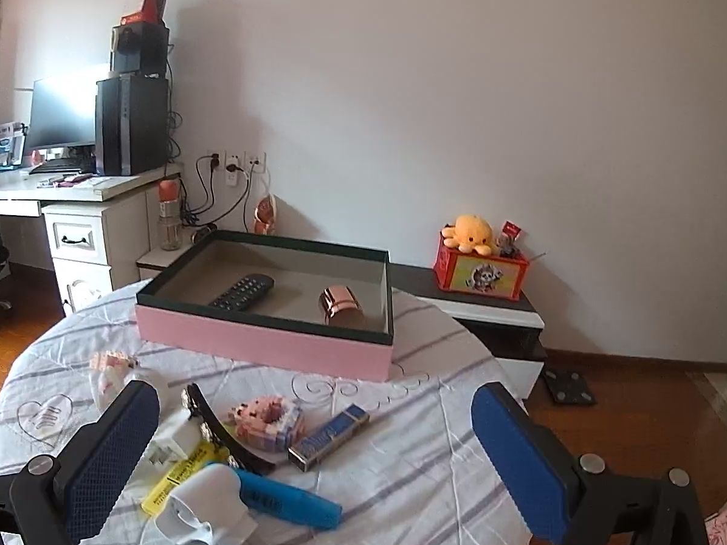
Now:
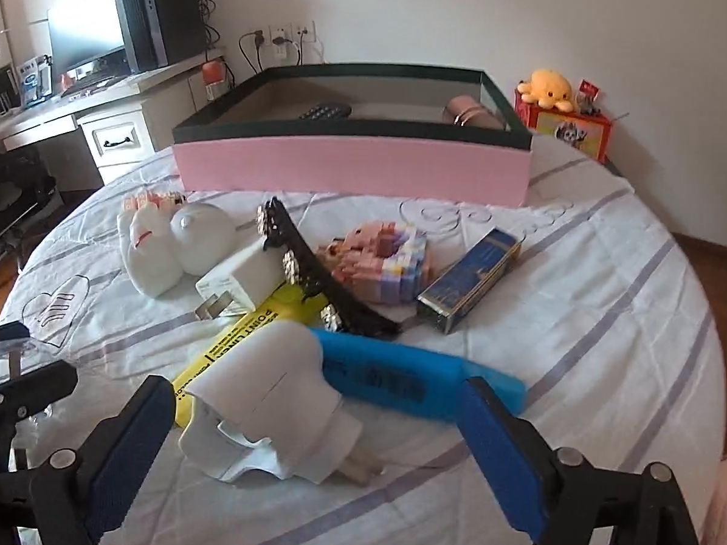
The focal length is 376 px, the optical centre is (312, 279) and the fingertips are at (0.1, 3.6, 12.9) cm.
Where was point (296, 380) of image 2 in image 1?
[227, 496]
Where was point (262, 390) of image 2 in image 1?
[210, 499]
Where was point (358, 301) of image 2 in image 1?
[248, 452]
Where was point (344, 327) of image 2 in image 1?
[241, 467]
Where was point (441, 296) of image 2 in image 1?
[303, 450]
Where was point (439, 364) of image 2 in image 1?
[290, 492]
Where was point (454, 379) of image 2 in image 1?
[298, 501]
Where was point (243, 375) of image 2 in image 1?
[202, 490]
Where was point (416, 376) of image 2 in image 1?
[276, 497]
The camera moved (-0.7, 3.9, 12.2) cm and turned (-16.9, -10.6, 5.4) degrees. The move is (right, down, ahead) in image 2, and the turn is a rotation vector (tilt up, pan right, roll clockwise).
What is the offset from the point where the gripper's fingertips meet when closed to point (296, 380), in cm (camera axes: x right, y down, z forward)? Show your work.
Same point in image 1: (227, 496)
Lens distortion: too large to triangulate
Depth by eye ≈ 11.9 cm
Right of the camera = (x − centre x) × depth / focal length = (296 − 312) × 11.9 / 376 = -0.5 cm
Down from the camera = (y − centre y) × depth / focal length = (380 − 279) × 11.9 / 376 = 3.2 cm
From the fingertips = (right, down, depth) − fingertips = (-0.5, 3.2, 11.9) − (0.1, 3.6, 12.9) = (-0.6, -0.4, -1.0) cm
Would the fingertips close on that exact spot? yes
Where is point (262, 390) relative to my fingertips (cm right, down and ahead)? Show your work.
Same point in image 1: (210, 499)
Lens distortion: too large to triangulate
Depth by eye ≈ 11.2 cm
Right of the camera = (x − centre x) × depth / focal length = (262 − 312) × 11.2 / 376 = -1.5 cm
Down from the camera = (y − centre y) × depth / focal length = (390 − 279) × 11.2 / 376 = 3.3 cm
From the fingertips = (right, down, depth) − fingertips = (-1.5, 3.3, 11.2) − (0.1, 3.6, 12.9) = (-1.6, -0.3, -1.7) cm
Would the fingertips close on that exact spot? yes
